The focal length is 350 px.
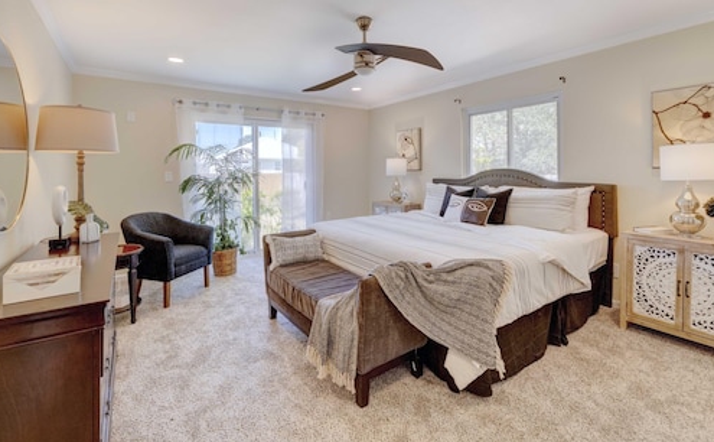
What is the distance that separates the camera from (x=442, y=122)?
4.82 meters

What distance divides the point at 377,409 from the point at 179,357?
1457mm

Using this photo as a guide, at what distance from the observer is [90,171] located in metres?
4.17

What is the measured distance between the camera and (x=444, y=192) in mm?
4213

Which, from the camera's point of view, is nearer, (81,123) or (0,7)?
(0,7)

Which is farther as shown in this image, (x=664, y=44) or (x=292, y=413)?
(x=664, y=44)

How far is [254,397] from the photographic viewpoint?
81.3 inches

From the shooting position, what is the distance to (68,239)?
2249 mm

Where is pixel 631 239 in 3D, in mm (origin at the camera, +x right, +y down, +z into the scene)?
(2168, 134, 2720)

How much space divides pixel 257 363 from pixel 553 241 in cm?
234

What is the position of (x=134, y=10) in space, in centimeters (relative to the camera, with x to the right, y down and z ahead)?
(-166, -158, 255)

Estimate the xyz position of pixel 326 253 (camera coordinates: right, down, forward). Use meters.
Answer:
(-0.26, 0.28, 3.12)

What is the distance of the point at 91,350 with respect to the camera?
1211 millimetres

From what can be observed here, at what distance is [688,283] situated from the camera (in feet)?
8.03

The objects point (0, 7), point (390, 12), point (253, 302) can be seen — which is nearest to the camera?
point (0, 7)

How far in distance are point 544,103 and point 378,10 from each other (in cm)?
219

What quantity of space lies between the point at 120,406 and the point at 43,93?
2.33 m

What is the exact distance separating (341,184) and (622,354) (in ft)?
14.6

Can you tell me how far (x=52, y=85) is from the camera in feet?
9.58

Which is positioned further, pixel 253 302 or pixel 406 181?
pixel 406 181

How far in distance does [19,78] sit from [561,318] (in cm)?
376

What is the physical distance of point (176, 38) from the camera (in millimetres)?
3084

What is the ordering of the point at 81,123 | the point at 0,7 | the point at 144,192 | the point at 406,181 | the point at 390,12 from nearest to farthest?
the point at 0,7
the point at 81,123
the point at 390,12
the point at 144,192
the point at 406,181
